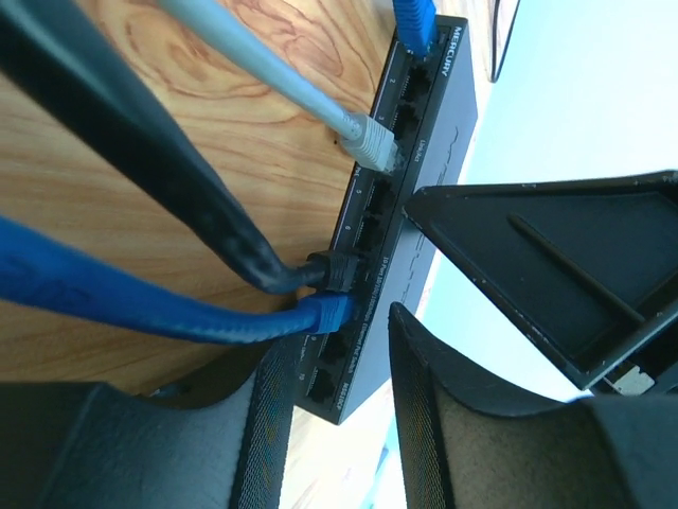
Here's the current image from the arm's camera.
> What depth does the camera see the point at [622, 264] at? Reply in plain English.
Maybe 118mm.
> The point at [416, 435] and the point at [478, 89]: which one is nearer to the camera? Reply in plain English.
The point at [416, 435], I think.
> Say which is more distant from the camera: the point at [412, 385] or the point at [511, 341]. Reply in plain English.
The point at [511, 341] is further away.
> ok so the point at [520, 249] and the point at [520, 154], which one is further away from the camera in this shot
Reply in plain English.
The point at [520, 154] is more distant.
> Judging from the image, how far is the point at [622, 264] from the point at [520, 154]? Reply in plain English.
Approximately 387mm.
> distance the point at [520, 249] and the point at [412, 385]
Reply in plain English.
Best guess: 63mm.
